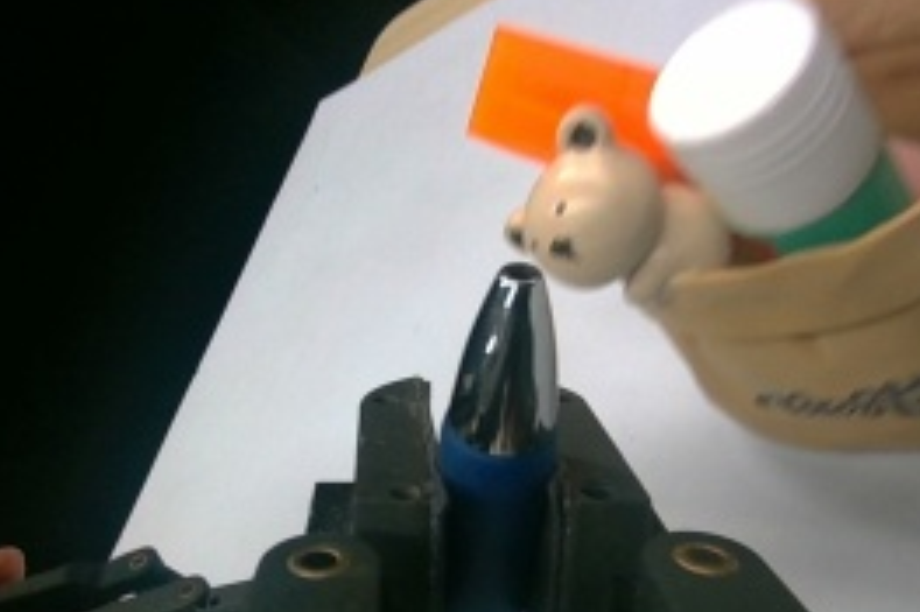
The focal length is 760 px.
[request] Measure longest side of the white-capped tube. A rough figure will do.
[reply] ~4 cm
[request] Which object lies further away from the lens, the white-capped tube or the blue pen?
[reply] the white-capped tube
